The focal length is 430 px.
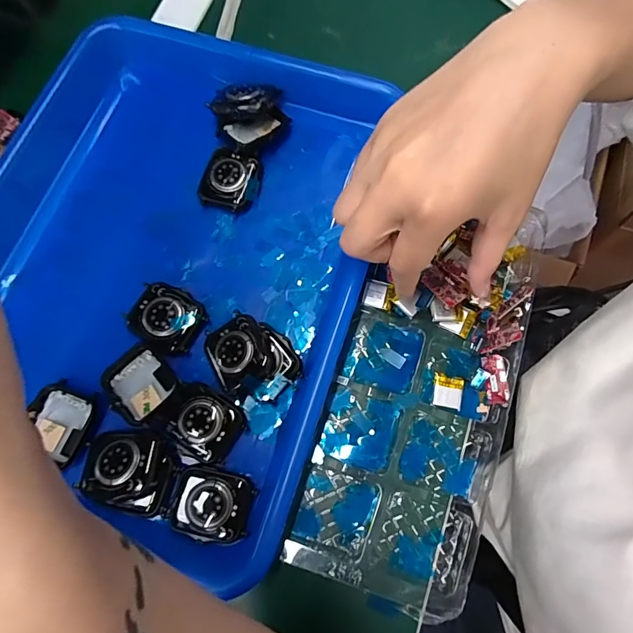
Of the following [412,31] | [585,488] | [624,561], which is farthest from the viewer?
[412,31]

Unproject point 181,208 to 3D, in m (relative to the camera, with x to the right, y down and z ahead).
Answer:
(-0.091, -0.073, 0.302)

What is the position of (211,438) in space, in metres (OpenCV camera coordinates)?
(-0.059, 0.070, 0.246)

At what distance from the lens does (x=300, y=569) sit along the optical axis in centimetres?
23.5

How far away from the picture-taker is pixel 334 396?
0.268 meters

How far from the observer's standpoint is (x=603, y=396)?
23.7 centimetres

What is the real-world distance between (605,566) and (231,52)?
0.379m

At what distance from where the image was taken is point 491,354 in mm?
264

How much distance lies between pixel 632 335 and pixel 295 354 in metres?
0.196

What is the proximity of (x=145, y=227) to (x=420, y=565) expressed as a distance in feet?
0.905

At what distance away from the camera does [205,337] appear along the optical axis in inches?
10.69

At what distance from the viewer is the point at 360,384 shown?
0.271 m

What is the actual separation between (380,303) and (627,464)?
0.536ft

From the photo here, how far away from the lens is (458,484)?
9.99 inches

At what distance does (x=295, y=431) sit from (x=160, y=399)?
0.266 feet

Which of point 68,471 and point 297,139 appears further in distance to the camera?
point 297,139

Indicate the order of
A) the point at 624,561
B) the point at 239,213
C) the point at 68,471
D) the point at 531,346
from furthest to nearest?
the point at 531,346 > the point at 239,213 > the point at 68,471 > the point at 624,561

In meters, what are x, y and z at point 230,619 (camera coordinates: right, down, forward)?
(-0.030, 0.110, 0.153)

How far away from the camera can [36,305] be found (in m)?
0.279

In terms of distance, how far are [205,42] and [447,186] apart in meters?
0.238

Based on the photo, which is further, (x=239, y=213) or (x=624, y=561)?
(x=239, y=213)

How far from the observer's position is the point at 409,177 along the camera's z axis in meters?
0.189

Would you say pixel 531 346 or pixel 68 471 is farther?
pixel 531 346
